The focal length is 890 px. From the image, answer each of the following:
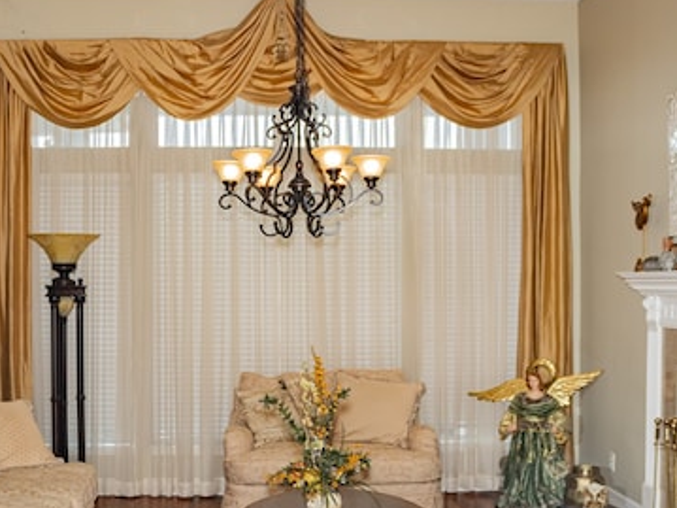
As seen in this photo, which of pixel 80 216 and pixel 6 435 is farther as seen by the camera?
pixel 80 216

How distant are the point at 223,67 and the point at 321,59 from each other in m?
0.65

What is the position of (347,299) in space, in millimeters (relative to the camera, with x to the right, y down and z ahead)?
(63, 312, 6091)

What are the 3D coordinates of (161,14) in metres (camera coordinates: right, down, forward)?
(-1.19, -1.60, 6.00)

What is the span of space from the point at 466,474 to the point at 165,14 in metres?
3.73

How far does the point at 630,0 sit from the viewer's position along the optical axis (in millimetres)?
5490

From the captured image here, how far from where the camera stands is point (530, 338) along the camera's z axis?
20.0 ft

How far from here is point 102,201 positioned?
19.6 feet

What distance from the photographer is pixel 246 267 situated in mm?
6044

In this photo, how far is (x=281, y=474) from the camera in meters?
3.68

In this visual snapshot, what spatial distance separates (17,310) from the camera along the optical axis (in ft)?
19.0

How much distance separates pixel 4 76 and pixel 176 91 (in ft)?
3.75

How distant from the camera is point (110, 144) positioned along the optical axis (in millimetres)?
6000

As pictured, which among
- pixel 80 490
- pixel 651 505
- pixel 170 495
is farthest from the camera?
pixel 170 495

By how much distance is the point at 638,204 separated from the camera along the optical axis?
17.1 ft

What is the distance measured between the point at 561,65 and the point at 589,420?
242 centimetres

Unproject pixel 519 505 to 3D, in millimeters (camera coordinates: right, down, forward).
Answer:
(1123, 1558, 5507)

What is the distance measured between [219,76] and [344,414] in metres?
2.34

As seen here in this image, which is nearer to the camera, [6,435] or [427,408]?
[6,435]

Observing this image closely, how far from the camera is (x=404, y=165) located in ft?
20.2

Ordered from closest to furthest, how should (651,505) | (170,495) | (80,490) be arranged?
(80,490) < (651,505) < (170,495)

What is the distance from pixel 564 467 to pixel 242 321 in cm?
229
